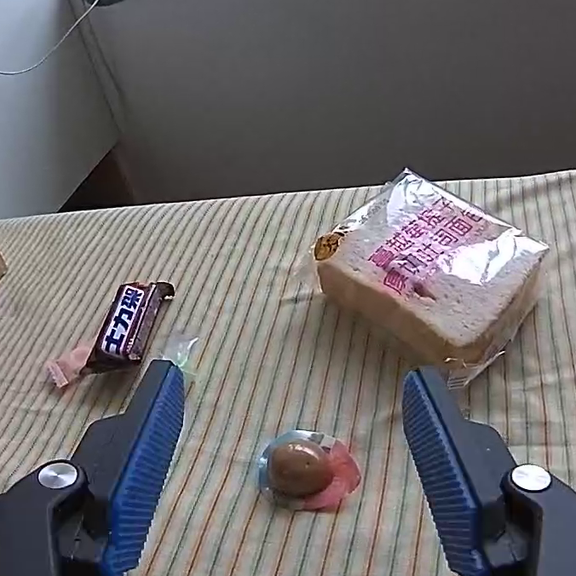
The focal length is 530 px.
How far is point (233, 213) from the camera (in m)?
0.39
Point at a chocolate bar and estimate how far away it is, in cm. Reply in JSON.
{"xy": [122, 340], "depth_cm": 28.7}
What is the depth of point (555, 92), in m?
0.68
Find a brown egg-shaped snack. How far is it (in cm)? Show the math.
Location: (296, 467)
Opposite edges: (267, 469), (331, 469)
Size in pixels = 331 − 267 = 64 px
Physical size ≈ 2.7 cm
Distance from the camera = focal length × physical size ÷ size in pixels = 530 × 2.7 ÷ 64 = 22.4 cm
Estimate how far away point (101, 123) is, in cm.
86.2
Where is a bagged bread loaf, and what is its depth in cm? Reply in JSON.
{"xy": [429, 267], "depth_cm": 25.3}
